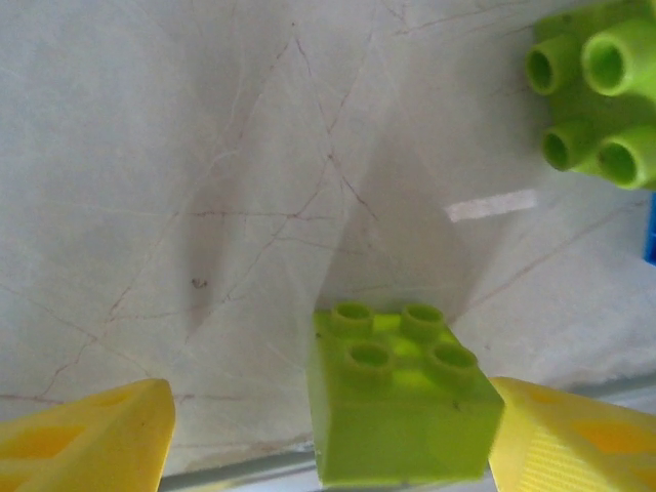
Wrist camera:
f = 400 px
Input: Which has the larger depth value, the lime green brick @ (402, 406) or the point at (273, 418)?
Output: the point at (273, 418)
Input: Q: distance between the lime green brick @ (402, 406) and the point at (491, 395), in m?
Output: 0.018 m
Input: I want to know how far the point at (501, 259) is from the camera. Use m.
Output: 0.096 m
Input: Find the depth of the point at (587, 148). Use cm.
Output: 7.3 cm
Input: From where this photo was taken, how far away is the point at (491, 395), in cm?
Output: 7.2 cm
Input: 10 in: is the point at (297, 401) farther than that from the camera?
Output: no
